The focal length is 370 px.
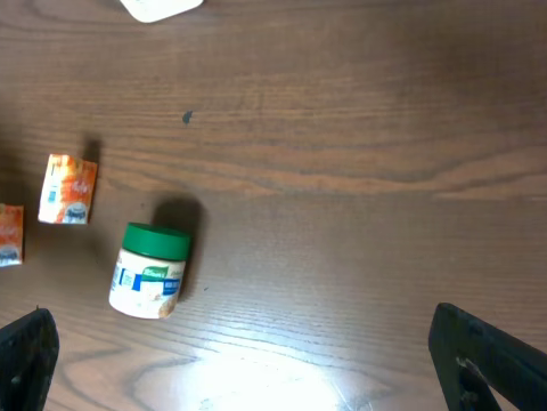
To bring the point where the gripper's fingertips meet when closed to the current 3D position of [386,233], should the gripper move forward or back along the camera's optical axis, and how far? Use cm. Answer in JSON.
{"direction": "forward", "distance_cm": 26.9}

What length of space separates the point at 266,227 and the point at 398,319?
0.151 meters

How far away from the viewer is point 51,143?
441 millimetres

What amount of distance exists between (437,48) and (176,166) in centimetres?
28.8

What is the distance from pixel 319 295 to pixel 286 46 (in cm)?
26.0

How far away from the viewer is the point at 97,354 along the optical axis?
1.349ft

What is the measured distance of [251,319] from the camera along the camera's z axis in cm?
38.2

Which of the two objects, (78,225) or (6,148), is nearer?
(78,225)

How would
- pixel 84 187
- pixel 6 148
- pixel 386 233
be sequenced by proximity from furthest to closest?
pixel 6 148
pixel 84 187
pixel 386 233

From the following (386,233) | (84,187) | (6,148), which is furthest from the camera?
(6,148)

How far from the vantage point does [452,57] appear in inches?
14.30

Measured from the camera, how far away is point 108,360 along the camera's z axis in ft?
1.339

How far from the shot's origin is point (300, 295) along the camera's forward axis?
0.374m

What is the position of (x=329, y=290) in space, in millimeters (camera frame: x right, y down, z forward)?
(54, 83, 369)

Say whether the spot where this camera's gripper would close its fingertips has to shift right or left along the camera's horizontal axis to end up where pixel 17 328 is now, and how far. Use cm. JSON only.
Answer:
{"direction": "left", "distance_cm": 4.7}

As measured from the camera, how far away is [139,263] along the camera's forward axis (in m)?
0.336

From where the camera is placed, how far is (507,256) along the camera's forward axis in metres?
0.344

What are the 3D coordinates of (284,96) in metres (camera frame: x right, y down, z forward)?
(0.010, -0.114, 0.391)

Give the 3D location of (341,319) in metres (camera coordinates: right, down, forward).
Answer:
(0.064, 0.110, 0.365)

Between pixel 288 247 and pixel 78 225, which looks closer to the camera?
pixel 288 247

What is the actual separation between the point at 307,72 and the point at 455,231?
21.0cm

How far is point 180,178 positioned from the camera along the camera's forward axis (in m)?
0.406

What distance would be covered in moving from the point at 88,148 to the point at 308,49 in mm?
281

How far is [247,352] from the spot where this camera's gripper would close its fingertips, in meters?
0.309

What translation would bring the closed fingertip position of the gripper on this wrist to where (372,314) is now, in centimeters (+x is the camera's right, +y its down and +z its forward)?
(10.2, 6.9, 26.6)

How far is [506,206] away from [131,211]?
37.6 cm

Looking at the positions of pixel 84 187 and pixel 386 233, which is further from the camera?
pixel 84 187
